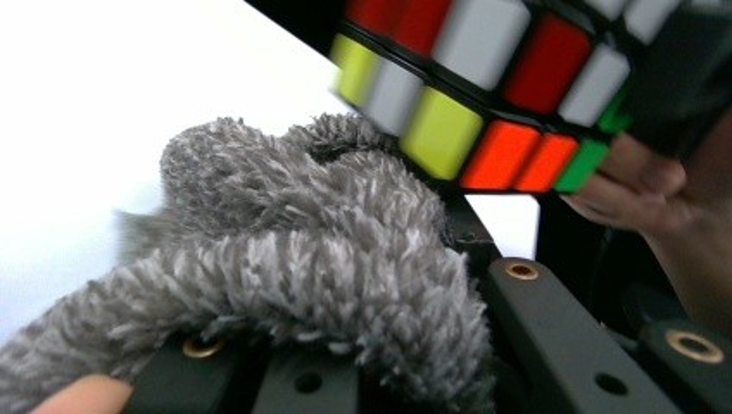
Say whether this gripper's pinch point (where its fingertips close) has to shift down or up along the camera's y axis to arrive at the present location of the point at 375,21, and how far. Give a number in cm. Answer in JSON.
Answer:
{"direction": "up", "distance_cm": 5.1}

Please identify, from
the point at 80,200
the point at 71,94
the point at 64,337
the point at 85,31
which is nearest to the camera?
the point at 64,337

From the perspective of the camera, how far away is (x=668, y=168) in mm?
152

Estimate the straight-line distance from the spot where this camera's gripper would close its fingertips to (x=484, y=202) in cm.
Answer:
28.3

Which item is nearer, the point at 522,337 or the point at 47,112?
the point at 522,337

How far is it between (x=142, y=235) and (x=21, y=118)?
3.73 inches

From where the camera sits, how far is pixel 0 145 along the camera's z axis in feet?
0.571

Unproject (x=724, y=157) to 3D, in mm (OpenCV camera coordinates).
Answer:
(148, -20, 154)

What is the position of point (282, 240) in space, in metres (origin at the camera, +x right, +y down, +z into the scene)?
(-0.015, 0.006, 0.065)

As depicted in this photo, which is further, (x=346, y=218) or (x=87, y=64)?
(x=87, y=64)

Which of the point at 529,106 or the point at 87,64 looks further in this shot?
the point at 87,64

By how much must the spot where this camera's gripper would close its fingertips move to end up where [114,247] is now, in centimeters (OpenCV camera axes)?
(-12.0, 1.0, 5.1)

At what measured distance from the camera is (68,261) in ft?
0.494

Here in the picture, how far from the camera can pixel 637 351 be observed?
0.198 ft

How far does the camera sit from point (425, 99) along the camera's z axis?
75 millimetres

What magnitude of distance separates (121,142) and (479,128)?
0.215 metres

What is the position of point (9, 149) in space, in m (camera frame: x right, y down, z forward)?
(-0.167, -0.027, 0.175)

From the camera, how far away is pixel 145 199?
0.191 metres

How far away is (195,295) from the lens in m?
0.061

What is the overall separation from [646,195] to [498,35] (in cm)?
15.2

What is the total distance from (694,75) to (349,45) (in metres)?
0.075

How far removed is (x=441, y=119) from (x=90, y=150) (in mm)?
203

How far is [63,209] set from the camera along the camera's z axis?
0.166 meters

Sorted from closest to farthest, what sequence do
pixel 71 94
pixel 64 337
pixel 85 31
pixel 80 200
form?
pixel 64 337 < pixel 80 200 < pixel 71 94 < pixel 85 31

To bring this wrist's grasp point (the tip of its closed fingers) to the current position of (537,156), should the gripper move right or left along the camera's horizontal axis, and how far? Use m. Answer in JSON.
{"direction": "right", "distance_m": 0.027}

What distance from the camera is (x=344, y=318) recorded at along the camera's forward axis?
58 mm

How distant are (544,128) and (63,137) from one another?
228 millimetres
